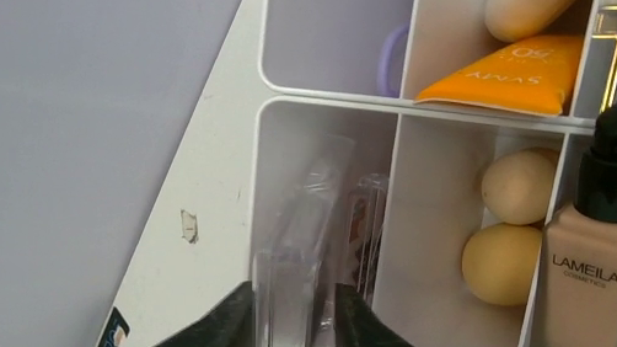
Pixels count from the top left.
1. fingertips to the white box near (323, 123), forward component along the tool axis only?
7.5 cm
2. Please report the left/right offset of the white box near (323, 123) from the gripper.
Right: 0.9 cm
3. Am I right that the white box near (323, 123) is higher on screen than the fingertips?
Yes
